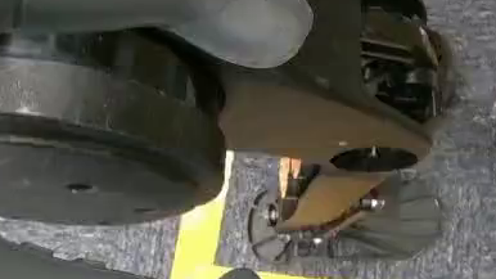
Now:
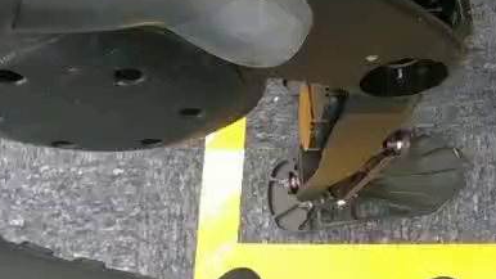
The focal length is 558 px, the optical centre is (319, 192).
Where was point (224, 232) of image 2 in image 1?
[201, 251]
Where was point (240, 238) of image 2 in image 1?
[217, 260]
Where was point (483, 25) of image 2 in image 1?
[477, 78]
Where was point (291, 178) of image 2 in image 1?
[271, 210]
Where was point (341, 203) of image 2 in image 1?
[318, 241]
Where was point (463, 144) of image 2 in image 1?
[444, 194]
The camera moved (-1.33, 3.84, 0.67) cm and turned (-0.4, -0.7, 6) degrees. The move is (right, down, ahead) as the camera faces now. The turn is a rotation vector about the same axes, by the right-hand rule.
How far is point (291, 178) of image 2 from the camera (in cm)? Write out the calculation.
Same point in image 1: (271, 210)
Lens distortion: small
With the camera's turn undone = (271, 210) rotated by (0.4, 0.7, -6) degrees = (280, 211)
Parallax in y = 211 − 178 = 33 px
Pixels from centre = 211 − 192 = 19 px
Depth = (focal length × move down − pixels from centre × move ahead) / parallax = (558 × 3.84 − 19 × 0.67) / 33 = (2142.72 − 12.73) / 33 = 2129.99 / 33 = 64.5 cm
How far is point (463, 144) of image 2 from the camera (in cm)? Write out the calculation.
Same point in image 1: (444, 194)
Lens distortion: small
With the camera's turn undone = (444, 194) rotated by (0.4, 0.7, -6) degrees = (450, 177)
Parallax in y = 177 − 144 = 33 px
Pixels from centre = 177 − 192 = -15 px
Depth = (focal length × move down − pixels from centre × move ahead) / parallax = (558 × 3.84 − (-15) × 0.67) / 33 = (2142.72 − (-10.05)) / 33 = 2152.77 / 33 = 65.2 cm
